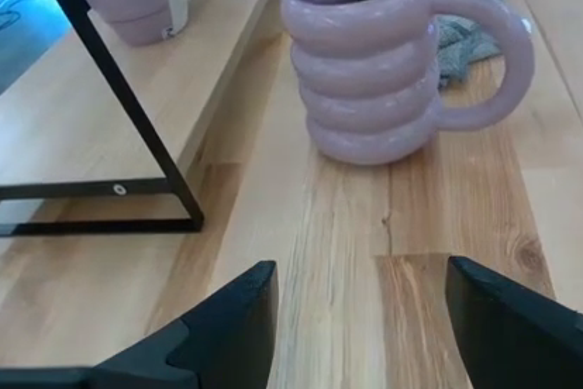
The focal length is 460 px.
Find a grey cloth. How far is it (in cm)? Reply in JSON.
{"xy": [468, 45], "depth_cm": 35.2}
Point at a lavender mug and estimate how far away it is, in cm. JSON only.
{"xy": [364, 51], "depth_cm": 23.9}
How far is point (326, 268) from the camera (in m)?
0.247
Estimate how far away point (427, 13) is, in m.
0.233
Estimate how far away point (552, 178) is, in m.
0.260
